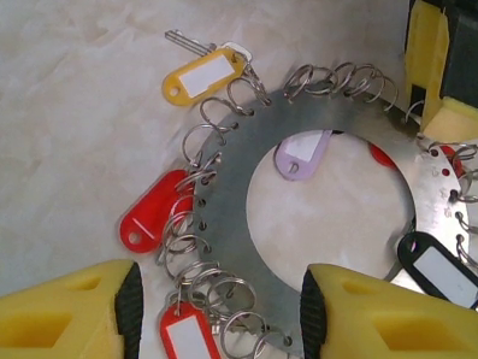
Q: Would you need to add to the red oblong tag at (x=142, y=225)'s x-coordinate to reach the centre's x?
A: yes
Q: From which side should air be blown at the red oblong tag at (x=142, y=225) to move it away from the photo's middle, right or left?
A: right
